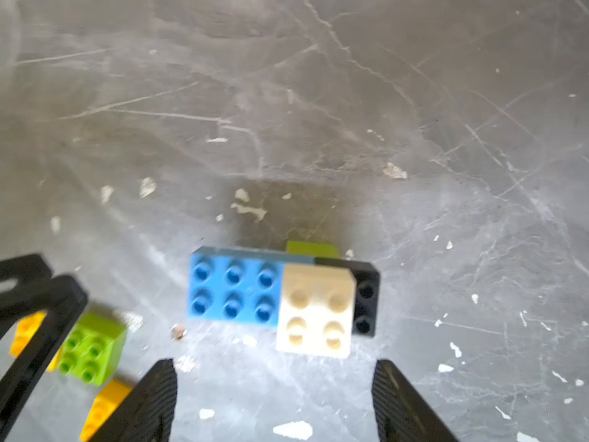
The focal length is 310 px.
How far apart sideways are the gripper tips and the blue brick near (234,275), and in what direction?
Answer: 1.8 cm to the left
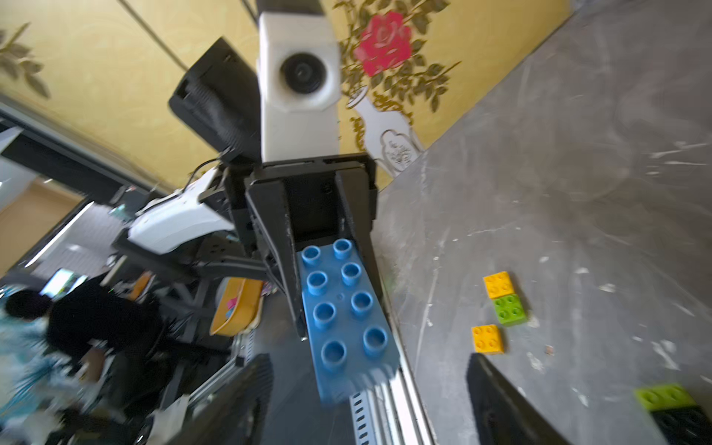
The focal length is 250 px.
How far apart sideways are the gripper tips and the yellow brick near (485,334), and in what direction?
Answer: 16.6 cm to the right
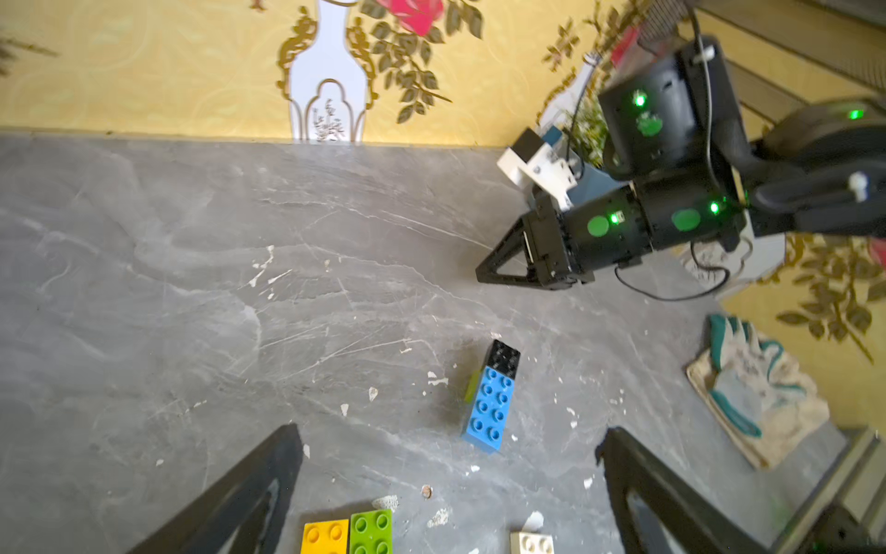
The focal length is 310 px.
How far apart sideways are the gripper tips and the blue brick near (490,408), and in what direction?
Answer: 4.2 cm to the right
